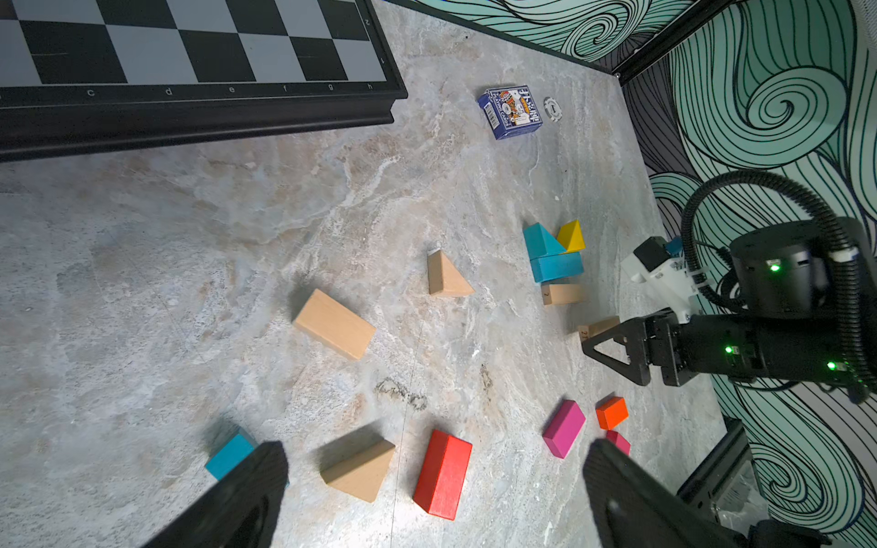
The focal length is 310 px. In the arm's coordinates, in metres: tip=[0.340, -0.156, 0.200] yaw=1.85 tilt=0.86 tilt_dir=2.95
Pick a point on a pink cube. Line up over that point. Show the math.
Pink cube: pixel (567, 423)
Spot straight below the gripper: (326, 401)
Offset right in the picture ≈ 0.278 m
Offset up in the picture ≈ -0.033 m
Picture right, in the arm's axes = (cos(yaw), sin(yaw)) = (cos(1.85), sin(1.85)) = (-0.276, 0.961)
Picture up, in the arm's axes = (-sin(yaw), cos(yaw)) = (-0.961, -0.276)
Move = offset right × picture right + offset up × picture up = 0.278 × (-0.276, 0.961) + (-0.033) × (-0.961, -0.276) = (-0.045, 0.276) m
Target = tip + move = (0.340, -0.156) + (-0.045, 0.276) = (0.295, 0.120) m
Length of the move = √((-0.045)² + 0.276²) = 0.280 m
Already lined up (within 0.02 m)? 0.280 ≥ 0.02, so no
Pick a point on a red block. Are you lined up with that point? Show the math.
Red block: pixel (446, 463)
Spot straight below the gripper: (326, 401)
Offset right in the picture ≈ 0.101 m
Offset up in the picture ≈ -0.049 m
Picture right, in the arm's axes = (cos(yaw), sin(yaw)) = (cos(1.85), sin(1.85)) = (-0.276, 0.961)
Picture up, in the arm's axes = (-sin(yaw), cos(yaw)) = (-0.961, -0.276)
Move = offset right × picture right + offset up × picture up = 0.101 × (-0.276, 0.961) + (-0.049) × (-0.961, -0.276) = (0.019, 0.111) m
Target = tip + move = (0.340, -0.156) + (0.019, 0.111) = (0.359, -0.045) m
Length of the move = √(0.019² + 0.111²) = 0.113 m
Lined up (within 0.02 m)? 0.113 ≥ 0.02, so no
